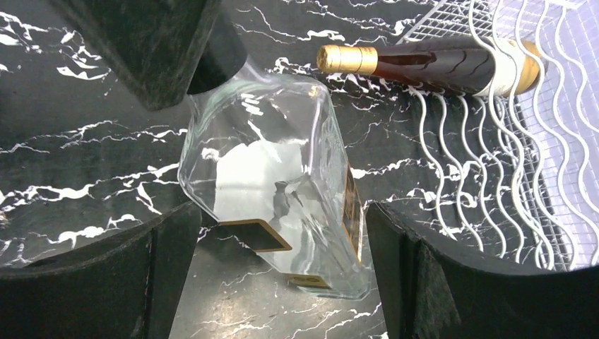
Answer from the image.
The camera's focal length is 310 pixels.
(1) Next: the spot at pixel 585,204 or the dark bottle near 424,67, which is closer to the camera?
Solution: The dark bottle near 424,67, I think.
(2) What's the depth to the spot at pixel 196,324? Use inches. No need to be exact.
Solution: It's 10 inches away.
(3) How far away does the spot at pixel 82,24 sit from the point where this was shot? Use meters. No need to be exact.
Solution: I'd estimate 0.07 meters.
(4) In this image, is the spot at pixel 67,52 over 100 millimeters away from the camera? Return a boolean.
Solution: true
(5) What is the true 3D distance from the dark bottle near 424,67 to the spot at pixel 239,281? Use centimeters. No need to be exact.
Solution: Estimated: 31 centimeters.
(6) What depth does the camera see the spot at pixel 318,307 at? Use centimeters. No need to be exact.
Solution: 29 centimeters from the camera.
